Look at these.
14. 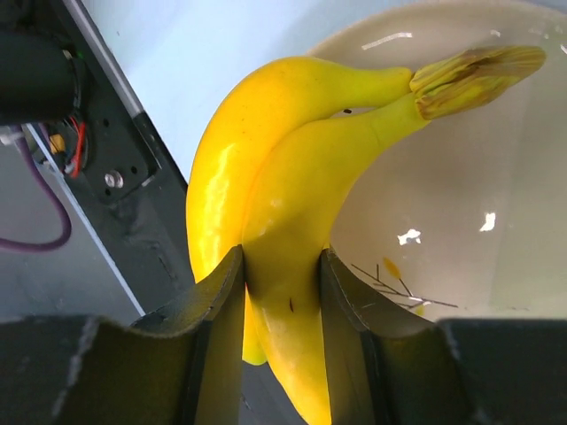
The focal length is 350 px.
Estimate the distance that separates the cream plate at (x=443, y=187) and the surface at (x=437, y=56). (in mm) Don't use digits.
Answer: sixty-two millimetres
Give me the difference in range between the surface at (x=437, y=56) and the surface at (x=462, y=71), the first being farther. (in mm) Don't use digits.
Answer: thirty-three millimetres
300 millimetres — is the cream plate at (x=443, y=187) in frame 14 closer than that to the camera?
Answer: yes
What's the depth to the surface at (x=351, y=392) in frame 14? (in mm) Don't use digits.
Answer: seventy-six millimetres
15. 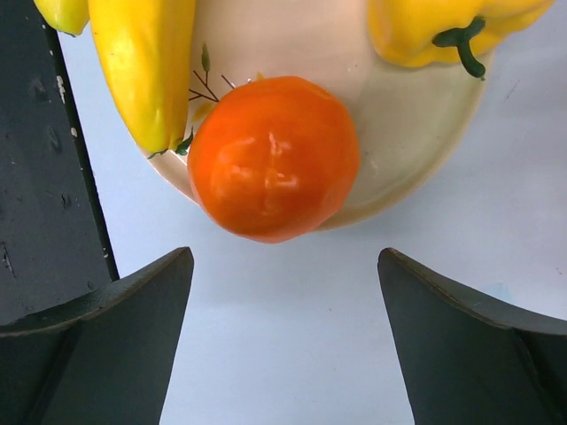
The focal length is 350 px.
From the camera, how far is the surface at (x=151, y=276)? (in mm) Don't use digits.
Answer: one hundred nine millimetres
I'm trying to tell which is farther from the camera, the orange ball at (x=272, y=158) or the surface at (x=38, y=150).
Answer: the surface at (x=38, y=150)
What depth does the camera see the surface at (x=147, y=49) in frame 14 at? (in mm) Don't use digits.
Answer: two hundred thirty-six millimetres
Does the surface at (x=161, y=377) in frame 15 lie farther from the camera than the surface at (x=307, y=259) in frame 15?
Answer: no
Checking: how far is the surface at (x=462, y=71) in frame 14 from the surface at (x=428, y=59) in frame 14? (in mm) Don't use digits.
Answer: forty millimetres
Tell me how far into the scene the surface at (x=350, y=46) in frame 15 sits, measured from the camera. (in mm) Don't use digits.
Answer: one hundred ninety-two millimetres
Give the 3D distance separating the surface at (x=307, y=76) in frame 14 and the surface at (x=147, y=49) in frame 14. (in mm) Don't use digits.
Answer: one hundred fifty-eight millimetres
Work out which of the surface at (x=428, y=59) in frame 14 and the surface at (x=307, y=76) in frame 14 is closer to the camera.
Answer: the surface at (x=307, y=76) in frame 14
